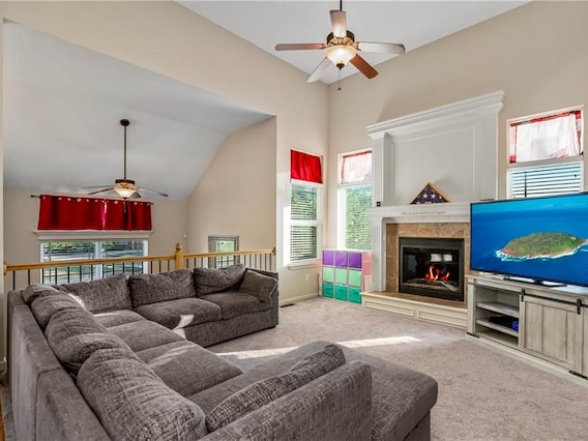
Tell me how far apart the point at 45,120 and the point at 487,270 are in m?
6.37

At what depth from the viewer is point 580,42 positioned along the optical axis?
3.54 m

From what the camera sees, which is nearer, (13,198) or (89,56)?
(89,56)

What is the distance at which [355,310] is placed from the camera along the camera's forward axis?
504 cm

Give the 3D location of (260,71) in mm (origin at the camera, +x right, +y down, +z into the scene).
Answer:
(-530, -2356, 5165)

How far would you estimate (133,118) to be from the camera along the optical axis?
5366mm

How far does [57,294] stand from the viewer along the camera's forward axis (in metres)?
2.45

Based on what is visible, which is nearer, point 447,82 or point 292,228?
point 447,82

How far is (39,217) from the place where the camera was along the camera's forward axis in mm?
6117

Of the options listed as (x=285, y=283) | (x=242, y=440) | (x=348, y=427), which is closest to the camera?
(x=242, y=440)

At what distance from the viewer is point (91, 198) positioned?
21.9 ft

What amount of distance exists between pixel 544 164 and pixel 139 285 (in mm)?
4817

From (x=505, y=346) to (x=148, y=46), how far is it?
206 inches

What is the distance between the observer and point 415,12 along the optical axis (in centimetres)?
424

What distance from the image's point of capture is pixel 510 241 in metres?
3.38

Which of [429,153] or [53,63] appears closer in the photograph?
[53,63]

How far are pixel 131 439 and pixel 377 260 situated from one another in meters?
4.77

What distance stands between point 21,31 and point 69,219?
4.01 metres

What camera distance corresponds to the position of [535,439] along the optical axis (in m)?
1.99

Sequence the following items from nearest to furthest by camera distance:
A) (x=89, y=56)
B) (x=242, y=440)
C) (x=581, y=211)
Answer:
(x=242, y=440) < (x=581, y=211) < (x=89, y=56)

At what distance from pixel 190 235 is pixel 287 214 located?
125 inches

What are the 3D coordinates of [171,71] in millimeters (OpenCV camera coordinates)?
(-1544, -1875, 4137)

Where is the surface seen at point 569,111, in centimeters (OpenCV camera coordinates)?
(315, -125, 364)
